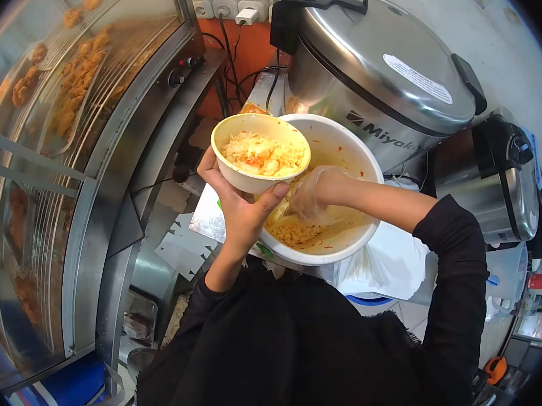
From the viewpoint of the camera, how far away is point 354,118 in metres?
0.278

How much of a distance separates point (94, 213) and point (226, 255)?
1.235 ft

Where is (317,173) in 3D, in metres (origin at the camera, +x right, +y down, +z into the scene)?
(0.068, -0.043, 0.298)

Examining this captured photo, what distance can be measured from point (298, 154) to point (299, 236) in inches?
9.81

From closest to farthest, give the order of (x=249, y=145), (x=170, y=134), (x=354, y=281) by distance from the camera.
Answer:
(x=249, y=145)
(x=354, y=281)
(x=170, y=134)

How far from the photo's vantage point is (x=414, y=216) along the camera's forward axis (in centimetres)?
21.3

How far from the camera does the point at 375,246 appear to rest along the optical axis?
0.483 metres

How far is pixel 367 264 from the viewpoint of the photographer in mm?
472

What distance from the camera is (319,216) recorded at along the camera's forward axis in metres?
0.308

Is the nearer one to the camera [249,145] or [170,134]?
[249,145]

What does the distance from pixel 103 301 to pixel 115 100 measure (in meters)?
0.582

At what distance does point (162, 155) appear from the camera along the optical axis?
0.514 metres

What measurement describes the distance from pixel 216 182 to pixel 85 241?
1.378 feet

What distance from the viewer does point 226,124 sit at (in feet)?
0.647

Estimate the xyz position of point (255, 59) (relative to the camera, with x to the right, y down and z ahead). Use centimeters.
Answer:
(-5.3, -56.0, 67.1)

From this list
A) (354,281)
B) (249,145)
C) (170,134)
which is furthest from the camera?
(170,134)

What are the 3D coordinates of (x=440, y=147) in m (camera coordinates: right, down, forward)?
(0.543, -0.176, 0.482)

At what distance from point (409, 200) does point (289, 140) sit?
0.164m

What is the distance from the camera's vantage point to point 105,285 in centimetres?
43.4

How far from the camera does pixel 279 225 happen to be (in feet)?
1.386

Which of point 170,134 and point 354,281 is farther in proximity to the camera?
point 170,134

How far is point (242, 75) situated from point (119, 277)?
2.750ft
